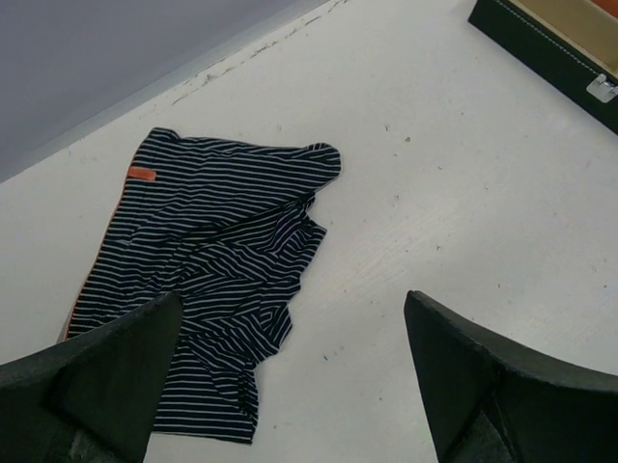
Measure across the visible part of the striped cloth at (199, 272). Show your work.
Actual size ≈ 20.2 cm
Endpoints: (104, 239), (287, 304)
Size in pixels = √((287 - 104)² + (304 - 239)²) = 194 px
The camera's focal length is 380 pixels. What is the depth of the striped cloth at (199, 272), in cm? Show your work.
Depth = focal length × actual size / size in pixels = 380 × 20.2 / 194 = 39.6 cm
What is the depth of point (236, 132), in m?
0.420
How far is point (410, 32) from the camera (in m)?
0.452
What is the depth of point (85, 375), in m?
0.082
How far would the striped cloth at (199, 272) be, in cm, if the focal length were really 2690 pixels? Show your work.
Depth = focal length × actual size / size in pixels = 2690 × 20.2 / 194 = 280.1 cm
